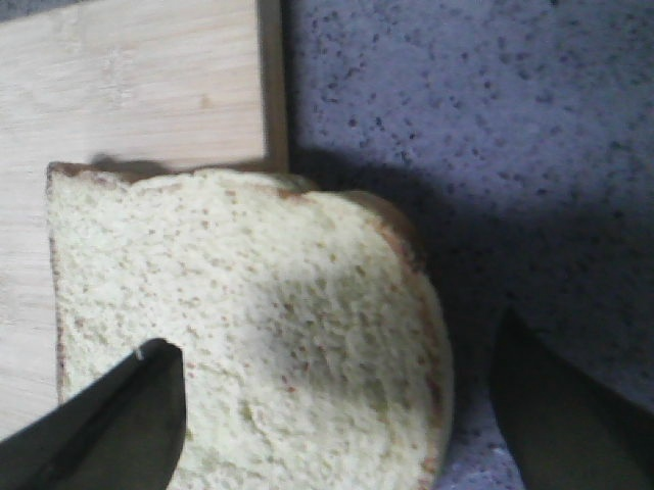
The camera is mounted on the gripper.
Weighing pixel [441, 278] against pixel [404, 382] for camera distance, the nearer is pixel [404, 382].
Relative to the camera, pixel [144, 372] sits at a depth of 9.6 cm.
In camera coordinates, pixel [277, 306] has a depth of 15.0 cm.
